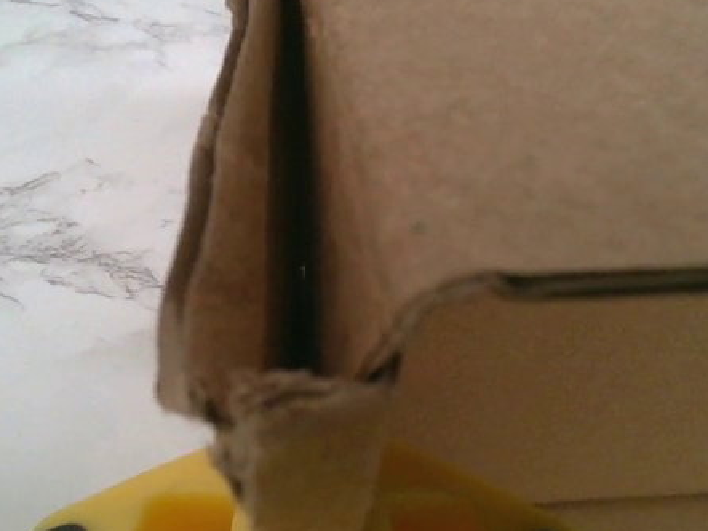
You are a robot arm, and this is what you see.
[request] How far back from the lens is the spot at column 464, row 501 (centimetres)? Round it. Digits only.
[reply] 7
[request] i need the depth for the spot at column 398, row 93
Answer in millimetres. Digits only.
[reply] 49
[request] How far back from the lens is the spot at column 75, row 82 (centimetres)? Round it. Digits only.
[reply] 29
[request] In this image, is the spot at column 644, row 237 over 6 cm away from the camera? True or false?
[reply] False
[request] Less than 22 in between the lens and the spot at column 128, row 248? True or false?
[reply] True
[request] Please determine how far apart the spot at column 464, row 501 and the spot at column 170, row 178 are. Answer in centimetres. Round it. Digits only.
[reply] 22
